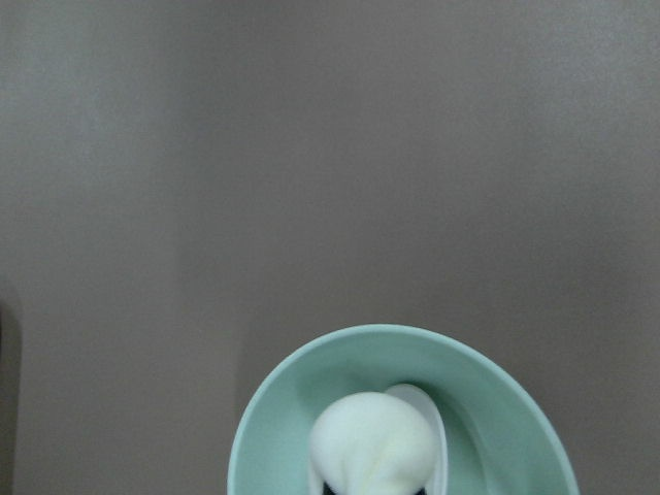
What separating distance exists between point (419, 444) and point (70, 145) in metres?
0.30

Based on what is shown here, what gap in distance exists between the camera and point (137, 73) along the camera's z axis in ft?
1.04

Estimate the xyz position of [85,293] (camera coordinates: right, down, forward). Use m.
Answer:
(-0.156, 0.030, 0.303)

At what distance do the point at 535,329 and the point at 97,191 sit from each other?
275 mm

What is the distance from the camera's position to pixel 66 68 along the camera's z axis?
33.7 centimetres

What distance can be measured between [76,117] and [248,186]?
144mm

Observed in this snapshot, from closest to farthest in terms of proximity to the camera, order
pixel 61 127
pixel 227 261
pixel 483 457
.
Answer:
pixel 483 457
pixel 227 261
pixel 61 127

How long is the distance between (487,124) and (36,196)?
0.29 metres

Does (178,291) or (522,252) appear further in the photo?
(178,291)

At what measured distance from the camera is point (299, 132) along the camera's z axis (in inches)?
10.87

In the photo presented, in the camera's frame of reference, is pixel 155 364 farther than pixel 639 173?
Yes

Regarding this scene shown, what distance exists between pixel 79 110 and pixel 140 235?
106 mm

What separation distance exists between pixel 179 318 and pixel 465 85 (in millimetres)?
207

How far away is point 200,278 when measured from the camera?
28.1cm

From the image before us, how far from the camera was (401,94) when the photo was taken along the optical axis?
0.859 feet

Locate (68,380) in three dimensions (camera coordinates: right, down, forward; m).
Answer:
(-0.164, 0.084, 0.297)

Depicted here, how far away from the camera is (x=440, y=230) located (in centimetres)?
24.5

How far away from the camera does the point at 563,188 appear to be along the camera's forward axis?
23.1 centimetres

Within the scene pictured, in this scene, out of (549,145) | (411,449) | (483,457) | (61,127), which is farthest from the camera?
(61,127)

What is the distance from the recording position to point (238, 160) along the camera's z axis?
0.935ft

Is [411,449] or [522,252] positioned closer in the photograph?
[411,449]

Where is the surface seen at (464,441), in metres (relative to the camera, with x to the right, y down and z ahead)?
(0.062, 0.091, 0.220)

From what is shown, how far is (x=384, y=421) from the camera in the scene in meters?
0.15
